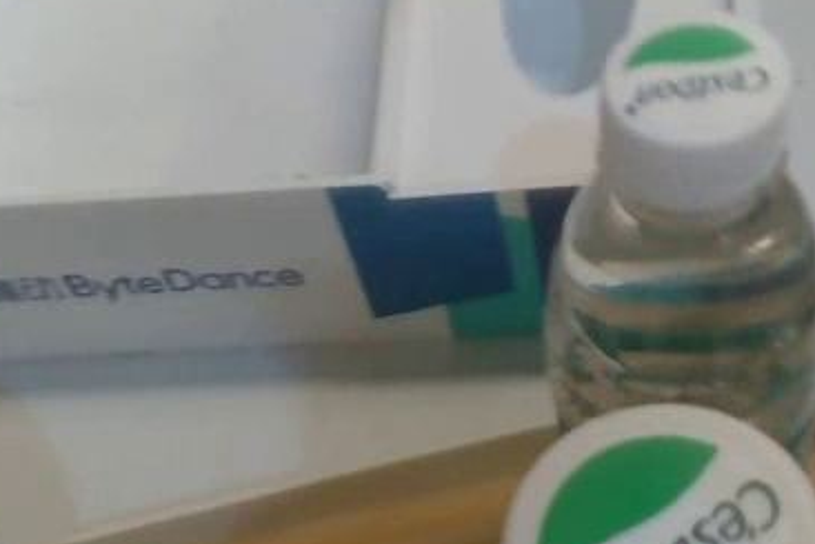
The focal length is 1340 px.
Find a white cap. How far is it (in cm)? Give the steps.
Pixel: (691, 92)
Edge pixels: (693, 214), (699, 21)
Apparent size = sqrt((699 - 693)**2 + (214 - 21)**2) = 193 px
Actual size ~ 3.2 cm
Depth = focal length * actual size / apparent size = 1340 * 3.2 / 193 = 22.2 cm
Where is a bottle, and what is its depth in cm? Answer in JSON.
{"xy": [687, 296], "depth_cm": 25.0}
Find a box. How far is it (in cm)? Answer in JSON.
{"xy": [76, 125], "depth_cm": 50.7}
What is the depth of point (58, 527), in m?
0.428
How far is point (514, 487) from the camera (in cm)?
40.5
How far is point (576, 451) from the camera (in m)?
0.148
